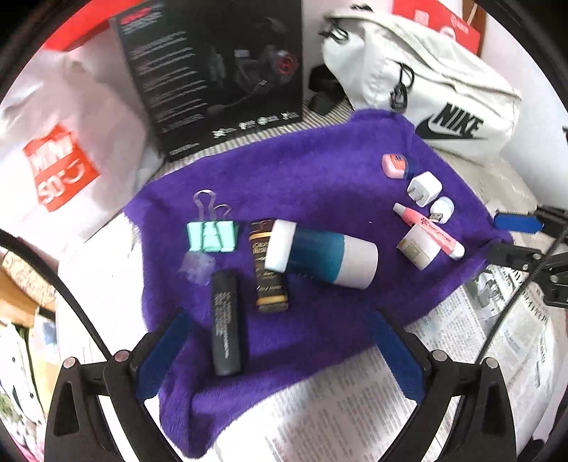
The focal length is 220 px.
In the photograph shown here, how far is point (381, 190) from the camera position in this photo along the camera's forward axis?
0.210 m

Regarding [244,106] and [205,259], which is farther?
[244,106]

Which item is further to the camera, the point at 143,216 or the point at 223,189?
the point at 223,189

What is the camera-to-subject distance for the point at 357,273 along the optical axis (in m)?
0.138

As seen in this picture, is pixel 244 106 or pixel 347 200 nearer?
pixel 347 200

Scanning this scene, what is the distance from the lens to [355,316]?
15.3 centimetres

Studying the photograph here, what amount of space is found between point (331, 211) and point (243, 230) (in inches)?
3.30

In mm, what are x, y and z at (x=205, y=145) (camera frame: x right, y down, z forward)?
(-104, -140, 267)

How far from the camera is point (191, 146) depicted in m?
0.258

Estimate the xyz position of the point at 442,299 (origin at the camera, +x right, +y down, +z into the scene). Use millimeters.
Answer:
(116, 38, 121)

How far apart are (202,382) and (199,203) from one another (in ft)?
0.543

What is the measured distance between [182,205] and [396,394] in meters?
0.258

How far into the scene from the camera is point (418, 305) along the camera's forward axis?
0.121 metres

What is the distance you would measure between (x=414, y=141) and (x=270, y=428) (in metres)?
0.337

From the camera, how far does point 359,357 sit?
142 millimetres

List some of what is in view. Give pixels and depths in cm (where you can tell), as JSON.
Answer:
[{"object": "clear scrap", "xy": [197, 268]}, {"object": "black tube", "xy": [227, 323], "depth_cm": 14.5}, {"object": "towel", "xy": [319, 184], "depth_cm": 21.8}, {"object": "teal bottle", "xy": [323, 257], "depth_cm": 13.7}, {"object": "brown tube", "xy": [266, 274], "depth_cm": 16.3}, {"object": "green clip", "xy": [212, 237], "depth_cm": 18.1}]

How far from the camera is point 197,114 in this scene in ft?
0.729

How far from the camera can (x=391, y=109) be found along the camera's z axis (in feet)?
0.718
